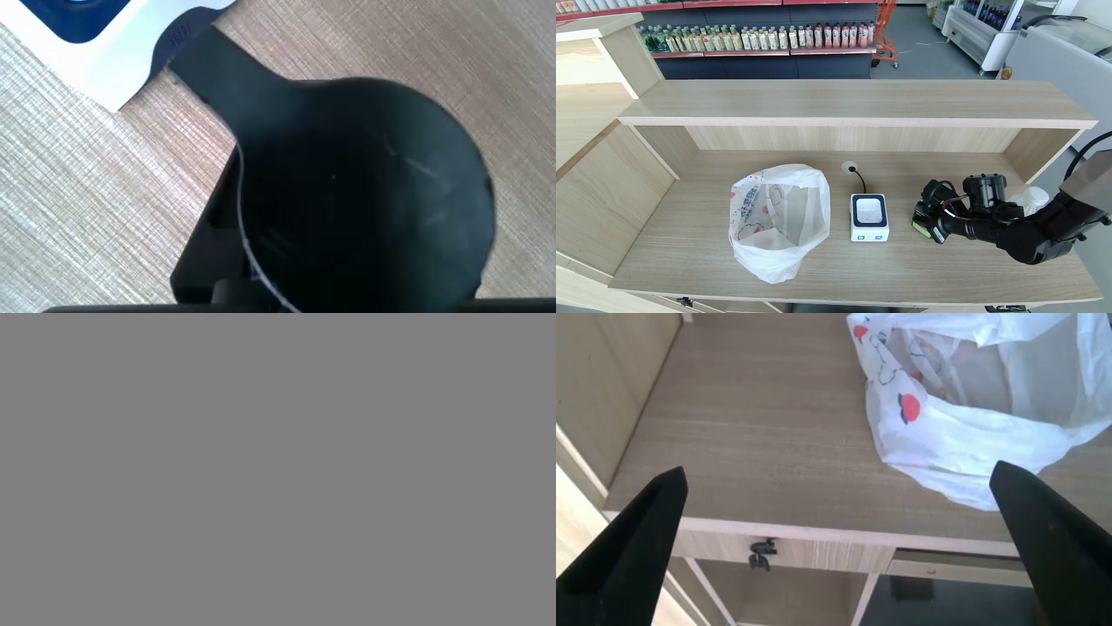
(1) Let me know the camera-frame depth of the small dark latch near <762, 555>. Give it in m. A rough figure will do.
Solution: 0.45 metres
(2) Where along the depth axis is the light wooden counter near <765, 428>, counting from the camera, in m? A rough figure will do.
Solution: 0.47 metres
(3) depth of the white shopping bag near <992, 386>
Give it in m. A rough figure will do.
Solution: 0.52 metres
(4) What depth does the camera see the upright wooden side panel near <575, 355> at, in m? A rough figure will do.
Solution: 0.34 metres
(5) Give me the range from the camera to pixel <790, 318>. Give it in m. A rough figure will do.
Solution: 0.60 metres
